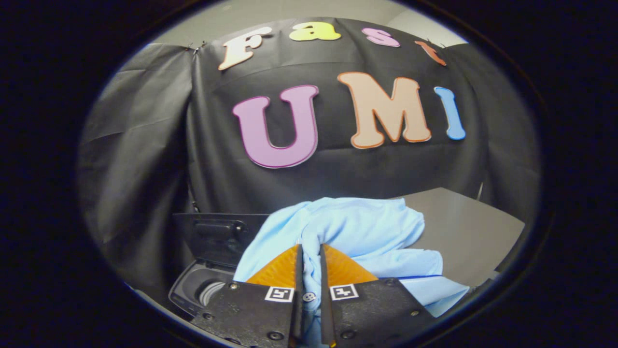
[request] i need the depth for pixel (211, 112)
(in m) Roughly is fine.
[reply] 0.48 metres.
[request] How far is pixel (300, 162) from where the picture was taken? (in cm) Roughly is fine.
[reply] 51 centimetres.
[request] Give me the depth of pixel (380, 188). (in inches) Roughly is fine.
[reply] 20 inches.
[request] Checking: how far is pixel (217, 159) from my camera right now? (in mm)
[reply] 527 millimetres.
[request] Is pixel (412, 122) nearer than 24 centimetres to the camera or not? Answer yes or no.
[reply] No.
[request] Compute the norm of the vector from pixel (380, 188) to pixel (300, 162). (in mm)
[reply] 293 millimetres.
